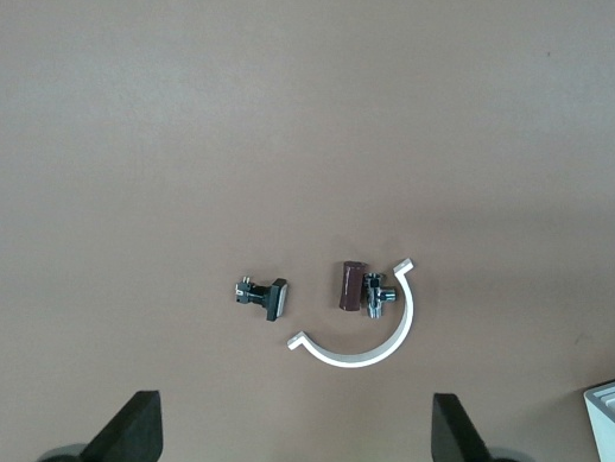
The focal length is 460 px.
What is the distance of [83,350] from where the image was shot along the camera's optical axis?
0.65 metres

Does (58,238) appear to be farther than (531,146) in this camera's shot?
Yes

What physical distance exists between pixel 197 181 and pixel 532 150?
1.408ft

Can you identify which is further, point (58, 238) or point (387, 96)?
point (58, 238)

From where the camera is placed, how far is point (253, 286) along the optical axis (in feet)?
2.00

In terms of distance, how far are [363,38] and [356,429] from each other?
20.82 inches

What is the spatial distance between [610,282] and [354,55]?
456mm

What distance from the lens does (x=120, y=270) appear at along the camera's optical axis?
0.62 m

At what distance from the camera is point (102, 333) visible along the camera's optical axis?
641mm

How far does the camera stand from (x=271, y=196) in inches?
23.53

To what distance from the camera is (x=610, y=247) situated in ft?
1.95

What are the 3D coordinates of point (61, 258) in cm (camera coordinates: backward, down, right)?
(-62.3, 3.7, -32.8)

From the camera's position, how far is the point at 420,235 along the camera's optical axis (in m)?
0.60

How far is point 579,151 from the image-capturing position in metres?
0.57

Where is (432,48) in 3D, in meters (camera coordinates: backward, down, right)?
(-0.558, -0.222, 0.152)

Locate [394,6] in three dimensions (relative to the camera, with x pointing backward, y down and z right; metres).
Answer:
(-0.551, -0.268, 0.104)

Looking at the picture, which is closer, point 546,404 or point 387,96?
point 387,96

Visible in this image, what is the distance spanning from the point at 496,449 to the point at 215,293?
18.49 inches

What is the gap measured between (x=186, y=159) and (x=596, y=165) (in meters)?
0.53

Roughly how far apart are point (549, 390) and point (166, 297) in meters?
0.55

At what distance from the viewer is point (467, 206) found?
0.59 metres
